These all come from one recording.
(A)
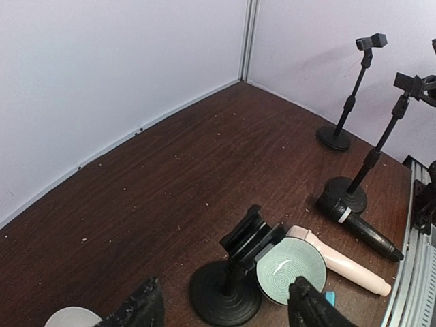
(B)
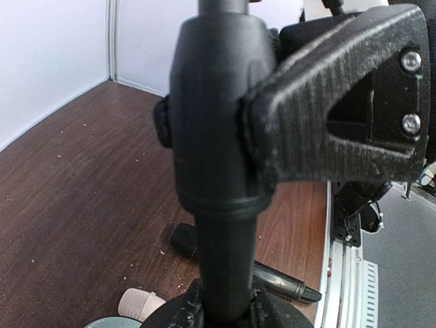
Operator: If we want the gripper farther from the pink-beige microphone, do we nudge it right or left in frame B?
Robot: right
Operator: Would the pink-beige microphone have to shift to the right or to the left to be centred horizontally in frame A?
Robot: left
